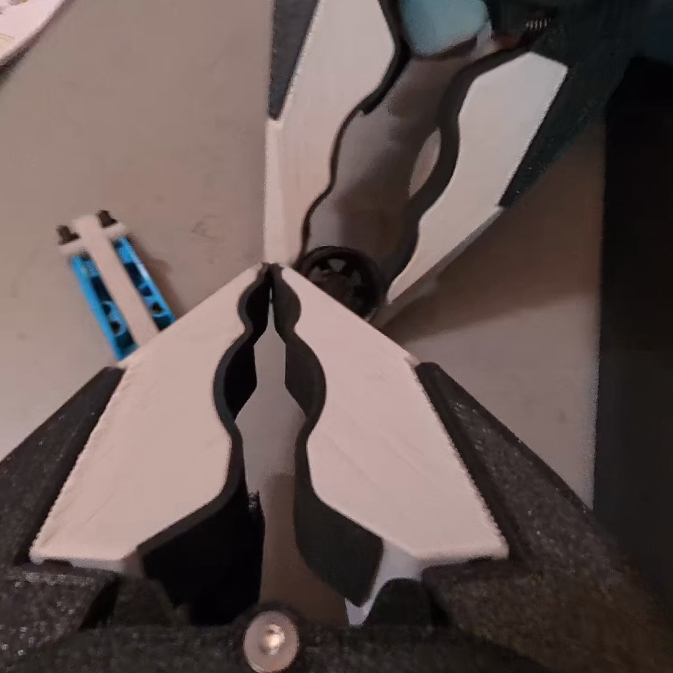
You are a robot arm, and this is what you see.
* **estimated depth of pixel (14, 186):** 20 centimetres.
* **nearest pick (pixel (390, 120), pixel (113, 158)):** Pixel (113, 158).
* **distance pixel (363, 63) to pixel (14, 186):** 16 centimetres.
